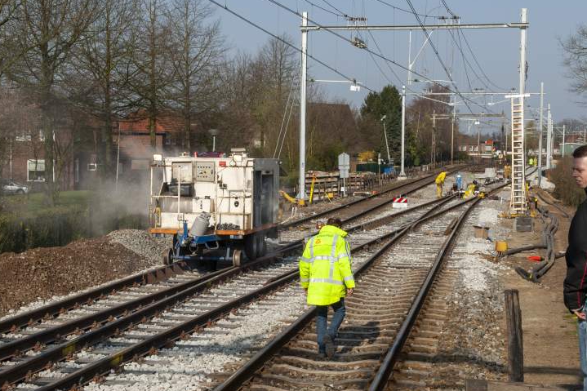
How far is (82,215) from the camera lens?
66.2 feet

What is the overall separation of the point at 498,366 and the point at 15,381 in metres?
5.73

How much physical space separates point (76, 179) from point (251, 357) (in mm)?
41554

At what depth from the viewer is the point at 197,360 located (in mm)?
8607

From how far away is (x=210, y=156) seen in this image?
16.5 m

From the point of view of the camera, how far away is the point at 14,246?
53.7 feet

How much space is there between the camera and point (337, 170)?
50.8m

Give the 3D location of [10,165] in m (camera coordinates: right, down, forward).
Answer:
(-8.48, -0.91, 20.50)

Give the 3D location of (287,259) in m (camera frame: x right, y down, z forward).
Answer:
(-0.16, 1.75, 18.78)

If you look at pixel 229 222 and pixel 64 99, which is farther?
pixel 64 99

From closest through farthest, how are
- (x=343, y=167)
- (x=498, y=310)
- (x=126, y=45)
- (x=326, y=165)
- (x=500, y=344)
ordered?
1. (x=500, y=344)
2. (x=498, y=310)
3. (x=126, y=45)
4. (x=343, y=167)
5. (x=326, y=165)

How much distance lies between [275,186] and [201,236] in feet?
12.1

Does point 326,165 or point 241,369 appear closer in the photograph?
point 241,369

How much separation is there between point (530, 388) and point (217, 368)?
11.6ft

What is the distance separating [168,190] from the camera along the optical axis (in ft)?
53.4

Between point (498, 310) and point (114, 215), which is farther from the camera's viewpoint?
point (114, 215)

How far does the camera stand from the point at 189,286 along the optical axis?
45.4 feet

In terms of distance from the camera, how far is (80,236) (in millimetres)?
19824

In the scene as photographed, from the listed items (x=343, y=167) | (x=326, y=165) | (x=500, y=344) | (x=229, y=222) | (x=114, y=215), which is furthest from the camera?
(x=326, y=165)

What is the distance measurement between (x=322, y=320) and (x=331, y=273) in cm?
63

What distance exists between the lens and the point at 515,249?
19.5 meters

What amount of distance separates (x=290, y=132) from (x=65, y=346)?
34.1 meters

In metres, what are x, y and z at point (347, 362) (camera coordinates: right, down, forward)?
(0.67, 2.09, 8.67)
